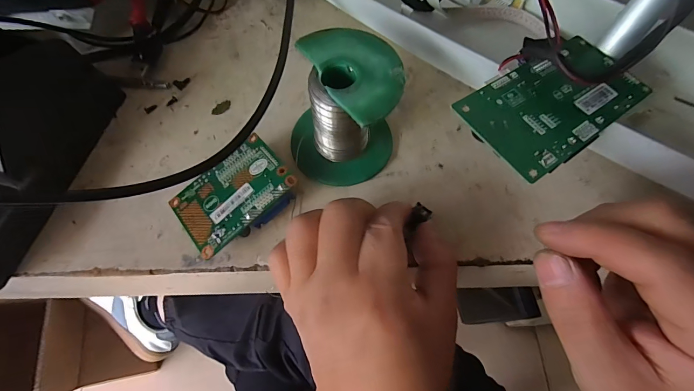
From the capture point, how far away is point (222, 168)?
8.73 inches

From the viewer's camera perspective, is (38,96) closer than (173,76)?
Yes

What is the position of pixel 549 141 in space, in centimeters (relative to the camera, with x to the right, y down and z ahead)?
(9.9, -2.7, 16.7)

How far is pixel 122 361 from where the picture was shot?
72.5 centimetres

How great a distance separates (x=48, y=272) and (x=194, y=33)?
19.8cm

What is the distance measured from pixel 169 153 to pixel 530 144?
0.740ft

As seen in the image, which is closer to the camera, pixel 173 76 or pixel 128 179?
pixel 128 179

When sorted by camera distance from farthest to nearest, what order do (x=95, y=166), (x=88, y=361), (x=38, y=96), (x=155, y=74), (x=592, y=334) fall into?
(x=88, y=361) > (x=155, y=74) > (x=95, y=166) > (x=38, y=96) > (x=592, y=334)

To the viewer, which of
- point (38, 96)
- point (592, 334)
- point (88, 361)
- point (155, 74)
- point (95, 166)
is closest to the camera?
point (592, 334)

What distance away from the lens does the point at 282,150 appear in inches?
9.59

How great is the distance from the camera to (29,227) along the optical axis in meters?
0.21

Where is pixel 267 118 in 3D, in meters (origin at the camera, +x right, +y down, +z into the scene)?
(-0.058, -0.056, 0.249)

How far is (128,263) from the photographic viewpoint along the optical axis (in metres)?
0.21

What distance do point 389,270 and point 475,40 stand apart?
8.29 inches

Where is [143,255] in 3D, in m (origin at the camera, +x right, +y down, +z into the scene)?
(-0.124, 0.037, 0.211)

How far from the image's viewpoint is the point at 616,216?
0.14 m

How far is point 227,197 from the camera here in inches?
8.40

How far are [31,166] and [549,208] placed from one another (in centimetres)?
32.0

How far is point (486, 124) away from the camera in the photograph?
6.61 inches

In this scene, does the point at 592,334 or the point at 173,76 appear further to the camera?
the point at 173,76

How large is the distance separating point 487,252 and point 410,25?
0.15 m

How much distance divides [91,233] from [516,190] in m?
0.28

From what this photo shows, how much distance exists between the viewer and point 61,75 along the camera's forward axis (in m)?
0.22
